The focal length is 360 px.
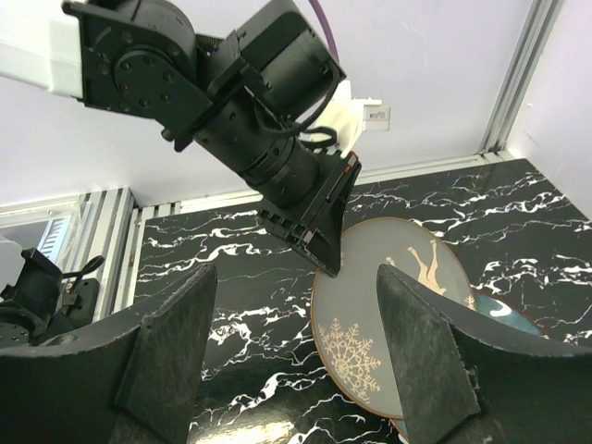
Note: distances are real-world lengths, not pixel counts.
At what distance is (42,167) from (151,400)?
69.1 centimetres

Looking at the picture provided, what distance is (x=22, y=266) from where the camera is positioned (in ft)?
1.190

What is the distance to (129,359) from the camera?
0.075 m

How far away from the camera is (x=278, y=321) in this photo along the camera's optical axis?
0.472 metres

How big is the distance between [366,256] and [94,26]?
1.037 feet

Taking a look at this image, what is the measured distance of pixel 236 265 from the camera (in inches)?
21.21

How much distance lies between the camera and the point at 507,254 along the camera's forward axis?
1.726 feet

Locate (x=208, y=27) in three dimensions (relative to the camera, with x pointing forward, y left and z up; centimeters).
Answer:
(51.0, 12.9, 28.2)

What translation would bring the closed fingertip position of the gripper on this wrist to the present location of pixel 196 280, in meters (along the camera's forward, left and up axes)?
(-0.026, 0.033, 0.001)

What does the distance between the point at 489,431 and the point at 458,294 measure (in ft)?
1.229

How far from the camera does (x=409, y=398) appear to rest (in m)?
0.106

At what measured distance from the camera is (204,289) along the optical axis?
13.2 cm

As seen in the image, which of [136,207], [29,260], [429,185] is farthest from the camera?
[136,207]

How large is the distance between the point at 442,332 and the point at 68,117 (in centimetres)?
65.9

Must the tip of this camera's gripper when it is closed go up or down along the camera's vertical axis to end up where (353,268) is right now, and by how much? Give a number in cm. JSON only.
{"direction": "down", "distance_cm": 2.7}

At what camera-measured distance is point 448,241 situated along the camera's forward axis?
54.8 cm

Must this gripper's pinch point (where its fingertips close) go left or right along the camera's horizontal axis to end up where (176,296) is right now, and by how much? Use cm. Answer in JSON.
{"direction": "left", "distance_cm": 3.4}

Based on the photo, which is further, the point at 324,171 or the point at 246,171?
the point at 324,171

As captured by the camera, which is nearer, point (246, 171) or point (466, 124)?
point (246, 171)

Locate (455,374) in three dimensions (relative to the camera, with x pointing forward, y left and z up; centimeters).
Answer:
(7.5, -3.2, -3.1)

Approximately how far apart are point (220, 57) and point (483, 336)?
239 millimetres

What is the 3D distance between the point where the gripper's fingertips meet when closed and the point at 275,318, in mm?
343

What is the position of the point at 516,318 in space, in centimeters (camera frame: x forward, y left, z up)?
(44.2, -26.7, -11.4)

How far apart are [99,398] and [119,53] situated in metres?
0.203

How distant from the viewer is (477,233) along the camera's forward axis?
1.823 feet

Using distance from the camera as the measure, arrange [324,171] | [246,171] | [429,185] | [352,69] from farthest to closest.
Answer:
[429,185] > [352,69] > [324,171] > [246,171]

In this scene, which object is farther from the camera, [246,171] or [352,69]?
[352,69]
